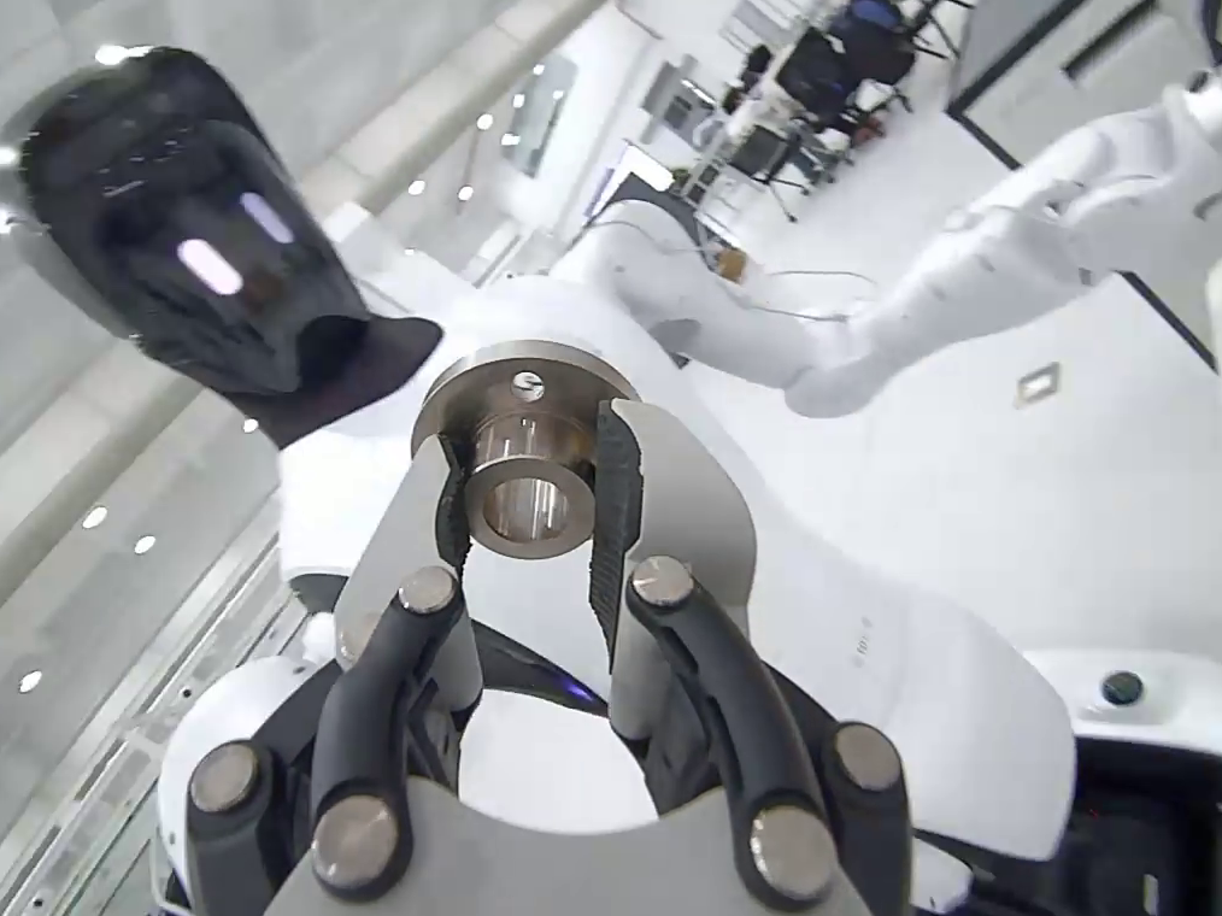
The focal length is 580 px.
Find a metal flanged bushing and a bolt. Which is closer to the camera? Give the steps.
Metal flanged bushing: at (517, 407), depth ≈ 13.4 cm
Bolt: at (222, 779), depth ≈ 6.9 cm
Comparison: 6.9 < 13.4
Answer: bolt
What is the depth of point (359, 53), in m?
4.168
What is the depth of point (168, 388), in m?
3.927
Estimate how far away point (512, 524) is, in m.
0.139
